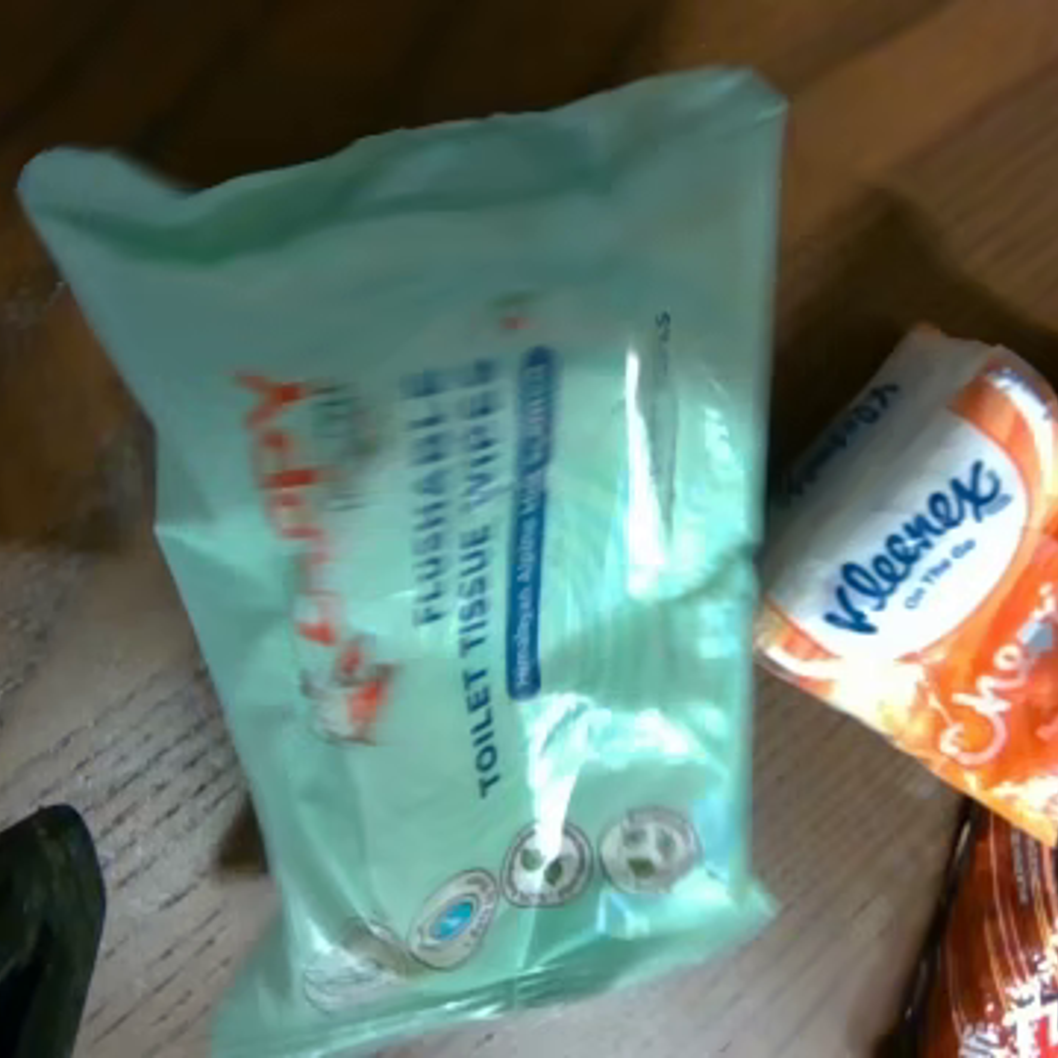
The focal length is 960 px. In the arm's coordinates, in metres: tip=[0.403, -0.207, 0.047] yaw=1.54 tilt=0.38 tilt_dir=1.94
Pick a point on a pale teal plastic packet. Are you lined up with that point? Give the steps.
Pale teal plastic packet: at (430, 327)
Going straight down, the gripper lands at: (484, 752)
Offset right in the picture ≈ -0.006 m
Offset up in the picture ≈ 0.052 m
Picture right, in the arm's axes = (cos(yaw), sin(yaw)) = (cos(1.54), sin(1.54)) = (0.031, 1.000)
Picture up, in the arm's axes = (-sin(yaw), cos(yaw)) = (-1.000, 0.031)
Move = offset right × picture right + offset up × picture up = -0.006 × (0.031, 1.000) + 0.052 × (-1.000, 0.031) = (-0.052, -0.004) m
Target = tip + move = (0.403, -0.207) + (-0.052, -0.004) = (0.351, -0.211) m
Length of the move = √((-0.052)² + (-0.004)²) = 0.052 m
Lined up (within 0.02 m)? 0.052 ≥ 0.02, so no
